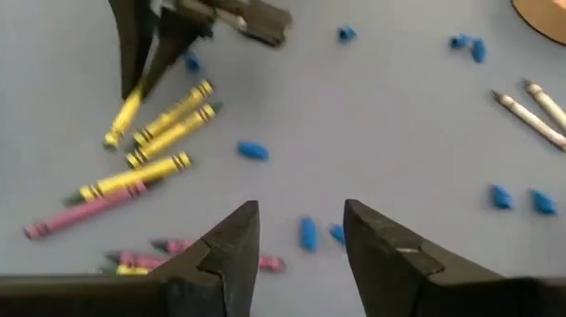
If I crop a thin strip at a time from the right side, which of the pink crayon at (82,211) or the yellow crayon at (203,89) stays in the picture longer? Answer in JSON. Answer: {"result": "the pink crayon"}
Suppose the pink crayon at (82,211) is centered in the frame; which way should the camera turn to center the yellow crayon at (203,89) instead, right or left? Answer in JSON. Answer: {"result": "right"}
